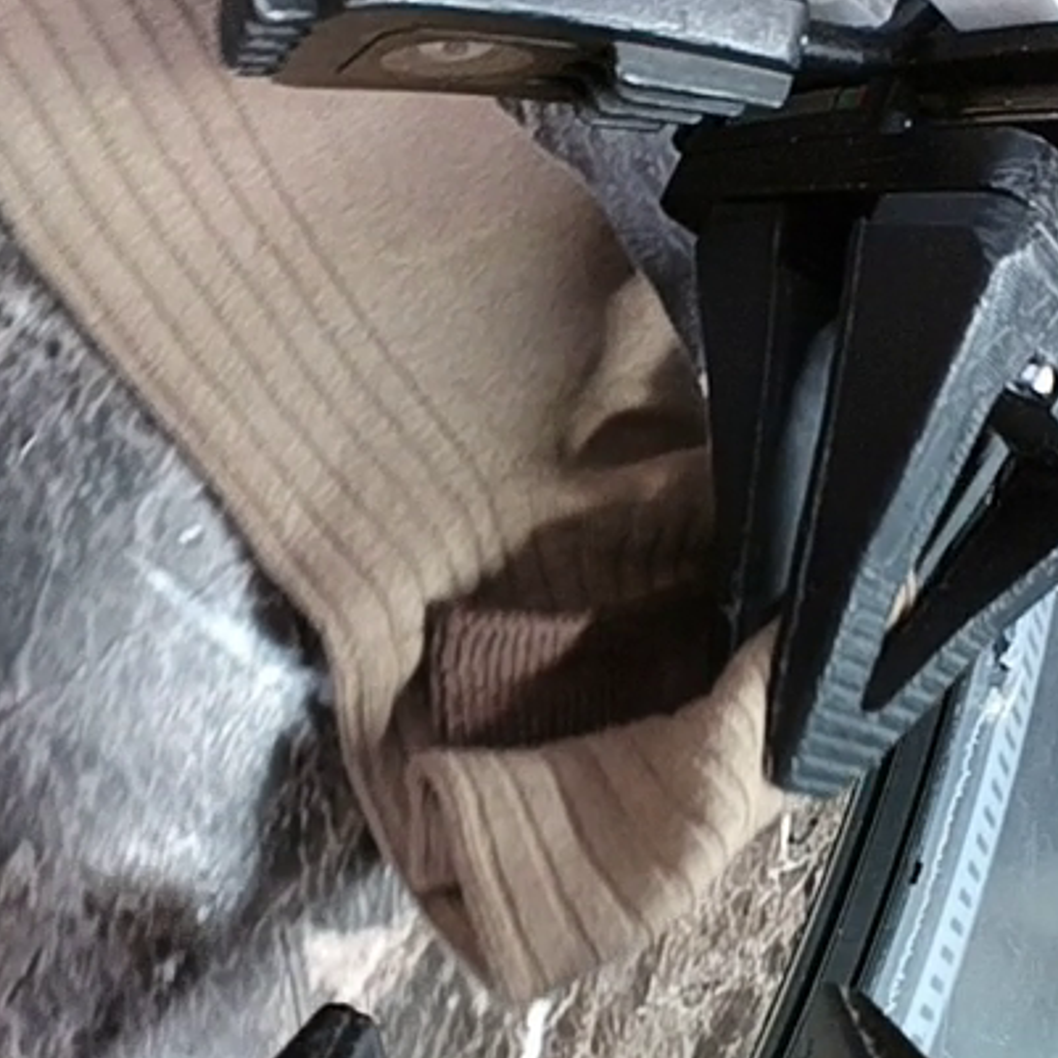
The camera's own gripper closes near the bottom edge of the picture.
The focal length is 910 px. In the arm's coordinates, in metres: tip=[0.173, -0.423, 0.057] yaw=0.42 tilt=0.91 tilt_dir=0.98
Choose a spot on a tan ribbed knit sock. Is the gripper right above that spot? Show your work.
Tan ribbed knit sock: at (280, 375)
Going straight down, the gripper lands at: (473, 988)
Error right in the image ~ -0.014 m
Error up in the image ~ 0.080 m
Image right, in the arm's axes = (cos(yaw), sin(yaw)) = (cos(0.42), sin(0.42)) = (0.913, 0.408)
Image up, in the arm's axes = (-sin(yaw), cos(yaw)) = (-0.408, 0.913)
Move = error right * image right + error up * image up = -0.014 * (0.913, 0.408) + 0.080 * (-0.408, 0.913) = (-0.045, 0.067) m
Target = tip + move = (0.173, -0.423) + (-0.045, 0.067) = (0.128, -0.356) m
Distance to move = sqrt((-0.045)**2 + 0.067**2) = 0.081 m
Lined up (within 0.02 m)? 0.081 >= 0.02, so no
